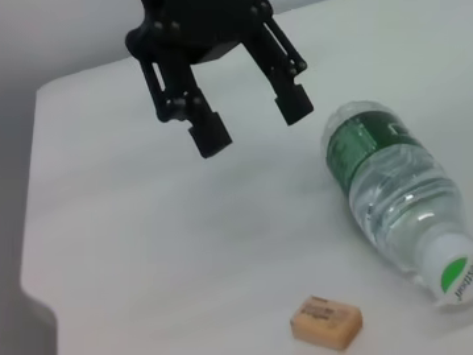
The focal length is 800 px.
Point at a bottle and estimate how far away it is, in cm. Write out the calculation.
Location: (405, 201)
Opposite edges: (366, 236), (444, 174)
Apparent size = sqrt((444 - 366)^2 + (236 - 174)^2) = 100 px
Real size ≈ 5.8 cm
Depth = focal length * real size / apparent size = 800 * 5.8 / 100 = 46.4 cm
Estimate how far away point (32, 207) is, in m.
0.624
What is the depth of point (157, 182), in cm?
62.0
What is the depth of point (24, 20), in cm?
86.1
